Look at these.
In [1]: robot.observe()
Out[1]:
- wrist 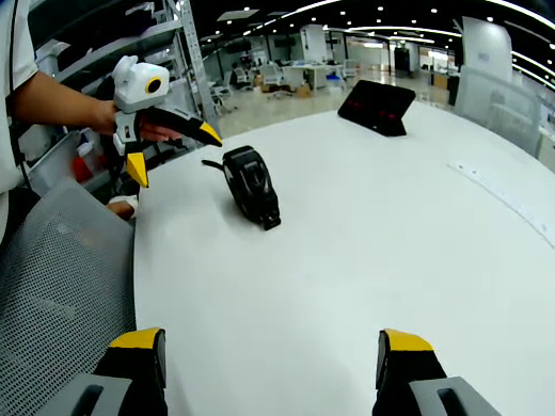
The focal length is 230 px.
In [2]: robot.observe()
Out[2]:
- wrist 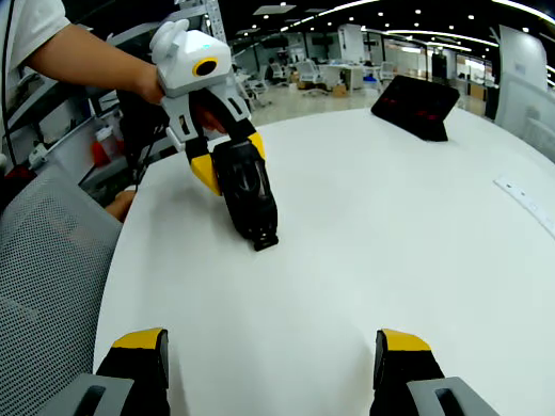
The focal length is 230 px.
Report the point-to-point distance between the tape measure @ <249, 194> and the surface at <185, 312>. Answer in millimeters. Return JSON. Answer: {"result_mm": 119}
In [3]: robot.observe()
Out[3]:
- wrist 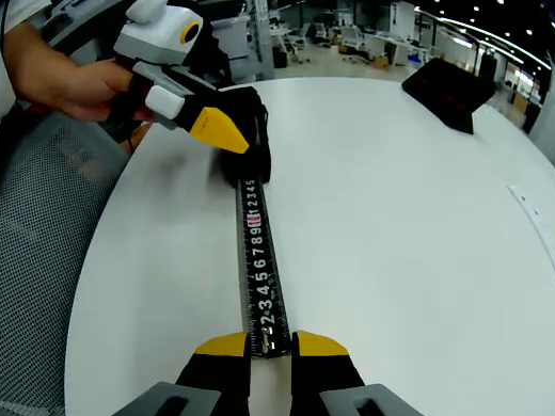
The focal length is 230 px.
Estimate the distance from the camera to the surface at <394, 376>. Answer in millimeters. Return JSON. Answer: {"result_mm": 101}
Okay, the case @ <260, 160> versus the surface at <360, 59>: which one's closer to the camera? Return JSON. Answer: {"result": "case @ <260, 160>"}
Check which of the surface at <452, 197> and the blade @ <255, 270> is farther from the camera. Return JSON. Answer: {"result": "surface at <452, 197>"}
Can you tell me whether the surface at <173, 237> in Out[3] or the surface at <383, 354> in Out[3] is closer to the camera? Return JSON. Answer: {"result": "surface at <383, 354> in Out[3]"}
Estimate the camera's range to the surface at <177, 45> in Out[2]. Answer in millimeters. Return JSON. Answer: {"result_mm": 167}
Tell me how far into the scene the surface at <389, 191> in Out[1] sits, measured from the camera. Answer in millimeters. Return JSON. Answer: {"result_mm": 307}
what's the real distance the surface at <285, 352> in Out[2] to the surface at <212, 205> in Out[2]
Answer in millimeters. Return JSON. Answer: {"result_mm": 210}
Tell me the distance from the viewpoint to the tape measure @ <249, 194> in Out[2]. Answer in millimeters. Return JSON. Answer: {"result_mm": 203}
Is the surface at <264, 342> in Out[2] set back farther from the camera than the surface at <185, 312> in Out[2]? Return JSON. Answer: {"result": false}
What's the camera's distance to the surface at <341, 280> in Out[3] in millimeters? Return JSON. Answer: {"result_mm": 153}
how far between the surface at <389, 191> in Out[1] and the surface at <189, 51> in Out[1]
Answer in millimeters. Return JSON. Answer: {"result_mm": 959}
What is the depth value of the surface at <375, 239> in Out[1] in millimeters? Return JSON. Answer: {"result_mm": 242}
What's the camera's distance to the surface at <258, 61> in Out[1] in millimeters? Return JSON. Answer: {"result_mm": 4991}
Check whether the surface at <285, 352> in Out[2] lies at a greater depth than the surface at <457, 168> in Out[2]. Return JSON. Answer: {"result": false}
